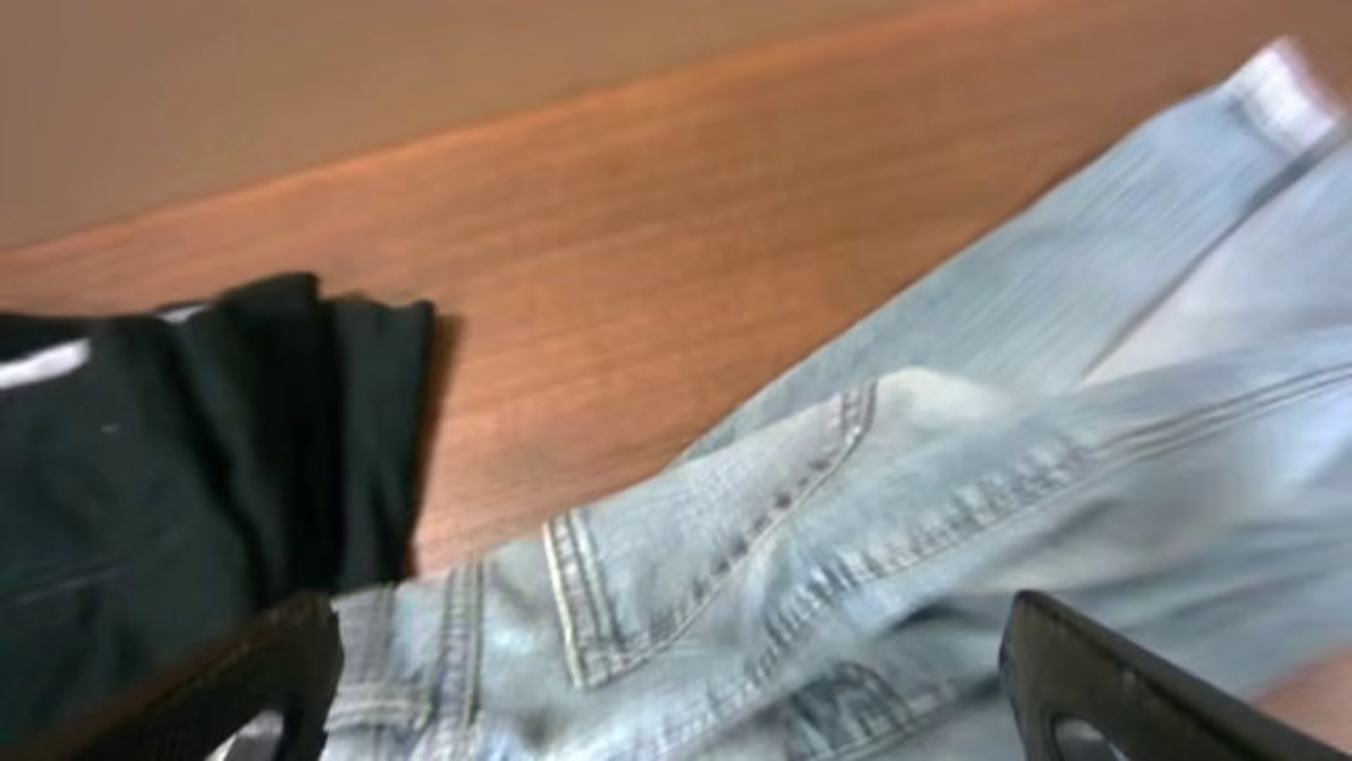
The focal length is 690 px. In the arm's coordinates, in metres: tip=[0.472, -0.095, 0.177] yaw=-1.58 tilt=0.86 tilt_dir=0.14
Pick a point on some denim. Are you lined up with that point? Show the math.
Denim: pixel (691, 599)
Where the gripper would land if lowered straight down: (750, 650)
Error right in the picture: about -0.018 m
Error up in the picture: about 0.017 m
Picture right, in the arm's axes = (cos(yaw), sin(yaw)) = (cos(-1.58), sin(-1.58)) = (-0.009, -1.000)
Picture up, in the arm's axes = (-sin(yaw), cos(yaw)) = (1.000, -0.009)
Move = error right * picture right + error up * picture up = -0.018 * (-0.009, -1.000) + 0.017 * (1.000, -0.009) = (0.017, 0.018) m
Target = tip + move = (0.472, -0.095) + (0.017, 0.018) = (0.489, -0.077) m
Length of the move = sqrt(0.017^2 + 0.018^2) = 0.025 m
Lined up (within 0.02 m)? 0.025 >= 0.02, so no
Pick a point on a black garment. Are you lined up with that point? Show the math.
Black garment: pixel (208, 476)
Where the gripper would land if lowered straight down: (750, 650)
Error right in the picture: about -0.209 m
Error up in the picture: about 0.061 m
Picture right, in the arm's axes = (cos(yaw), sin(yaw)) = (cos(-1.58), sin(-1.58)) = (-0.009, -1.000)
Picture up, in the arm's axes = (-sin(yaw), cos(yaw)) = (1.000, -0.009)
Move = error right * picture right + error up * picture up = -0.209 * (-0.009, -1.000) + 0.061 * (1.000, -0.009) = (0.063, 0.208) m
Target = tip + move = (0.472, -0.095) + (0.063, 0.208) = (0.535, 0.113) m
Length of the move = sqrt(0.063^2 + 0.208^2) = 0.217 m
Lined up (within 0.02 m)? 0.217 >= 0.02, so no
